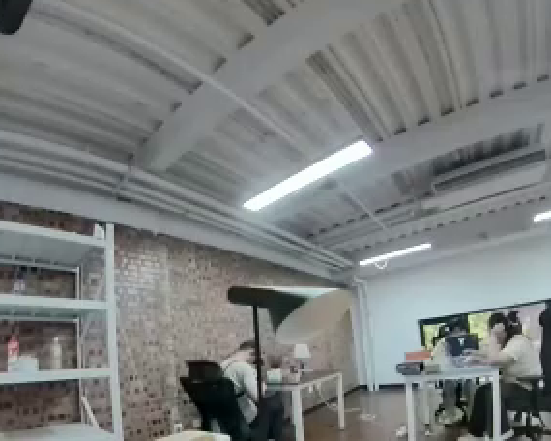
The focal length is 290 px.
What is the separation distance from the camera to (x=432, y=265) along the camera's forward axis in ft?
17.761

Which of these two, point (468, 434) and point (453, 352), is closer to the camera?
point (468, 434)

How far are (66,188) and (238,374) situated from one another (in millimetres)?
2294

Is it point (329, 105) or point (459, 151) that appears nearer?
point (329, 105)

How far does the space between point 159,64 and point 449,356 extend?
11.259 feet

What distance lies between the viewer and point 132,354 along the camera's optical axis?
2148mm

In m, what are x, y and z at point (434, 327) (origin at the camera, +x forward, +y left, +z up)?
(5.203, -3.091, -1.818)

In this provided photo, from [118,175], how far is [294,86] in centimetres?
162.1

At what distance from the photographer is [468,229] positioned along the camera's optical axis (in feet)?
16.236

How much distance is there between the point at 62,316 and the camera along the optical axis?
1754mm

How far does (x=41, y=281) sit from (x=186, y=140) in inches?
63.71

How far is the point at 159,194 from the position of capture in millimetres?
2746

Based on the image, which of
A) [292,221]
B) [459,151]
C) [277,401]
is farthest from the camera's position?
[292,221]

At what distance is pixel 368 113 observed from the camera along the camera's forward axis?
286.8 cm

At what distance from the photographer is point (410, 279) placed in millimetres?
5545

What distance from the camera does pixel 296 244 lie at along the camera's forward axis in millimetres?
4622

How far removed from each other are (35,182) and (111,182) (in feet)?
2.262

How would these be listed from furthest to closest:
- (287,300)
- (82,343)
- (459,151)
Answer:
(459,151) → (82,343) → (287,300)

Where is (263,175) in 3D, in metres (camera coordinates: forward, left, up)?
(3.521, 0.126, 0.522)

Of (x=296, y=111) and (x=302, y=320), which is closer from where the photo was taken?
(x=302, y=320)

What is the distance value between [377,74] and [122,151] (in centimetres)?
231.8

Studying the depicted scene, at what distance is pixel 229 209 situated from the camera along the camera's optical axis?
333.6cm

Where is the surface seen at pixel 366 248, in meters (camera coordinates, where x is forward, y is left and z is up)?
(5.733, -1.737, -0.480)
